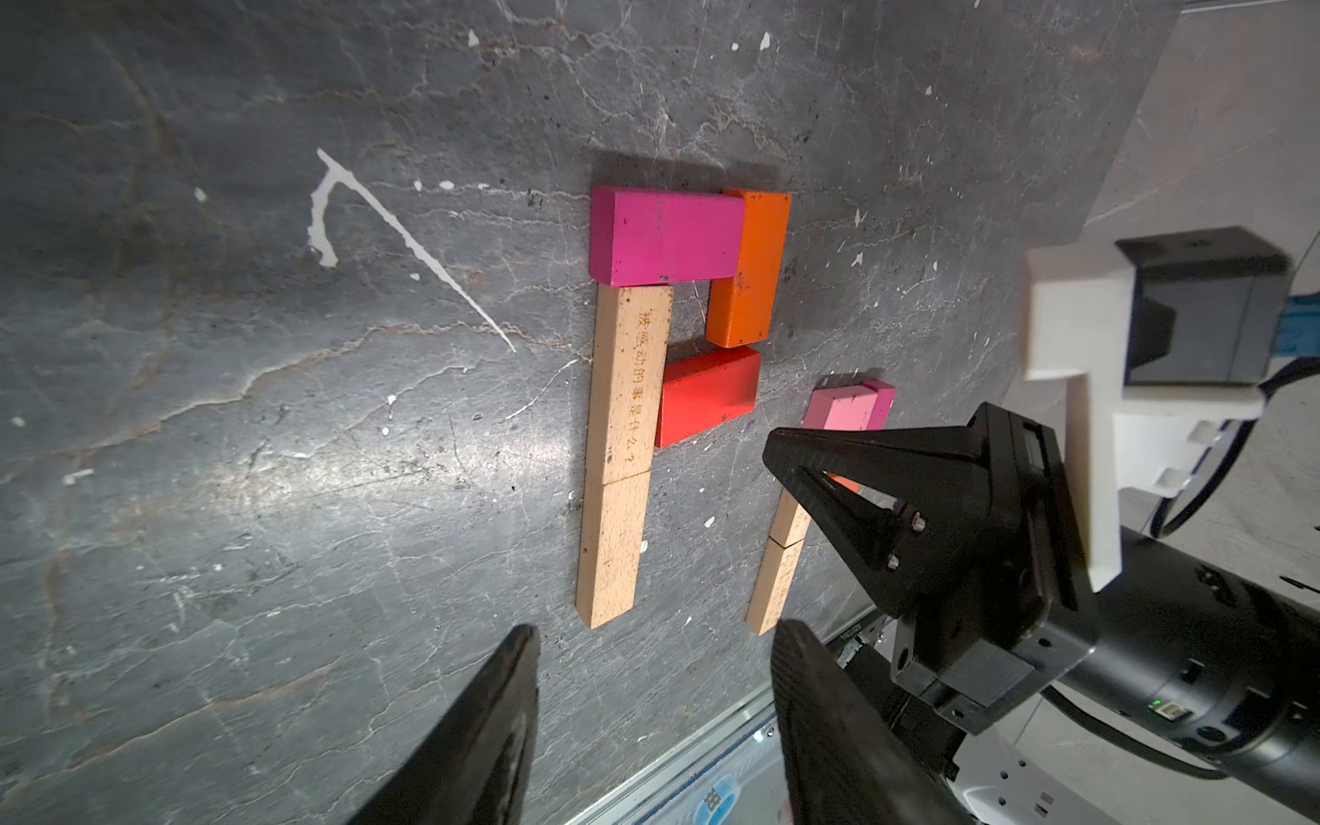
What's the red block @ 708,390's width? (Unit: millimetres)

About 34 millimetres

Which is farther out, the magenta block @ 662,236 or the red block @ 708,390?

The red block

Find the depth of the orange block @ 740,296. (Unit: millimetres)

About 194 millimetres

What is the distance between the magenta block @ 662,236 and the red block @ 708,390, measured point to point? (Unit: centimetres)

About 7.0 centimetres

